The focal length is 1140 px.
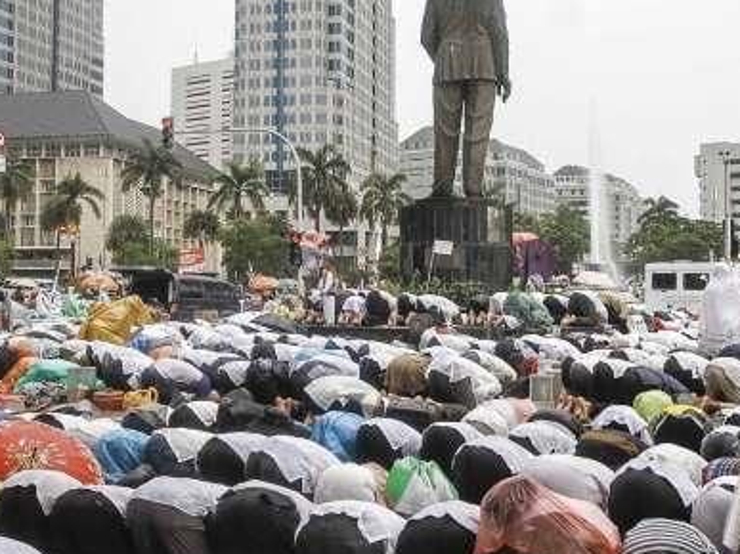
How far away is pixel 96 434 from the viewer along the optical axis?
28.6 feet

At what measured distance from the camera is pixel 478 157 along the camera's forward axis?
22.4 meters

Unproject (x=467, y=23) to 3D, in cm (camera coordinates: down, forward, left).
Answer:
(-485, 2166, -186)

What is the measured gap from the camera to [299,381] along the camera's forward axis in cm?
1160

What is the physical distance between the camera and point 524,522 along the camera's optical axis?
5.09 meters

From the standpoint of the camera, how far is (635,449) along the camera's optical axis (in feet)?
25.3

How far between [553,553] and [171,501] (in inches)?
81.5

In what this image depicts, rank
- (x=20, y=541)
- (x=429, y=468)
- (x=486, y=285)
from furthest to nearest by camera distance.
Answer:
(x=486, y=285) → (x=429, y=468) → (x=20, y=541)

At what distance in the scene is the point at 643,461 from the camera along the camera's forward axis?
20.8 ft

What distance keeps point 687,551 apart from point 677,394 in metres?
6.22

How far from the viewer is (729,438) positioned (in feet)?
23.8

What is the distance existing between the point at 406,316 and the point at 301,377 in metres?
7.95

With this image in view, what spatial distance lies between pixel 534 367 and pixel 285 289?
1393 inches

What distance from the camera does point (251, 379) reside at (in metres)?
12.0

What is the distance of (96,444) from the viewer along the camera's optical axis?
27.8 feet

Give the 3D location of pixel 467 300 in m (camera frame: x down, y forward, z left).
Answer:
(0.44, 20.75, -1.78)

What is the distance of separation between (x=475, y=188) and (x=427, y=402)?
41.5ft

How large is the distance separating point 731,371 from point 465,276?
1171 cm

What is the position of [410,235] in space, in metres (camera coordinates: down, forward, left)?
(-0.82, 22.70, -0.80)

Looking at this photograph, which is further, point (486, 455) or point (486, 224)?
point (486, 224)

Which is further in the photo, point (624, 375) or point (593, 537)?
point (624, 375)

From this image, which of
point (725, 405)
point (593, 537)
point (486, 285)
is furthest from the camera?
point (486, 285)

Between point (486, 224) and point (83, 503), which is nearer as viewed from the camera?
point (83, 503)
